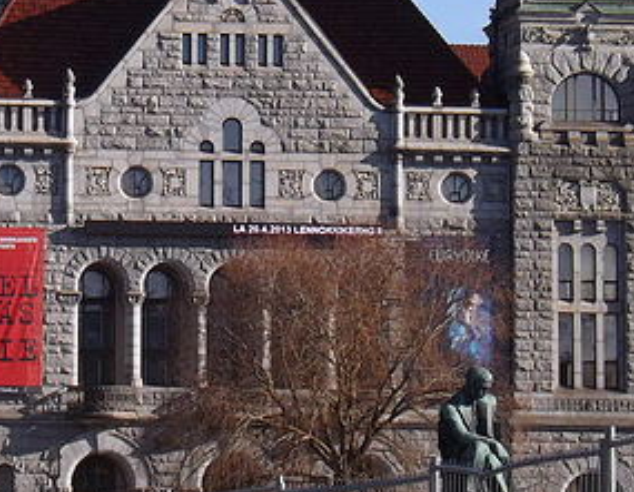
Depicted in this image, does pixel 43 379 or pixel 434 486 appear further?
pixel 43 379

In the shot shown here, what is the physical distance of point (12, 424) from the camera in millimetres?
67669

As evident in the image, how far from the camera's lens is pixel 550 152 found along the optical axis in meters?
70.0

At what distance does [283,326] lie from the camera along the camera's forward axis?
63479mm

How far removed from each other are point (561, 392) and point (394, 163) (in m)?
7.55

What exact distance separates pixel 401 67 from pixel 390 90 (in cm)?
148

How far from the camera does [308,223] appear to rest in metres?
69.2

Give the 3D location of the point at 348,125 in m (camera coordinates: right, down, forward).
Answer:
(0.84, -3.23, 69.68)

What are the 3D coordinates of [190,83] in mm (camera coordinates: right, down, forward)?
(-3387, -4341, 69065)

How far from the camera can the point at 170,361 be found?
227ft

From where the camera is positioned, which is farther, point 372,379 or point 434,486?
point 372,379

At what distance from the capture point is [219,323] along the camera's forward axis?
6579 centimetres

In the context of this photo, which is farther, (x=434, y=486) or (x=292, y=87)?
(x=292, y=87)

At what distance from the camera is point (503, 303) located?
68.8 meters

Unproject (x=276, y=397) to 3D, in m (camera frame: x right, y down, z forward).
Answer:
(-0.95, 3.59, 61.55)

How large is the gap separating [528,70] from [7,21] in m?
14.4

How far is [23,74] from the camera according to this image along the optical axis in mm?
70009

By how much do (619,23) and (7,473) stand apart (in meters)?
20.6

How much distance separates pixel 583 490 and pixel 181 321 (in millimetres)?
11611

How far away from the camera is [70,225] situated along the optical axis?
68.1m

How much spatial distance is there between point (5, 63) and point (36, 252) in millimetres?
5822
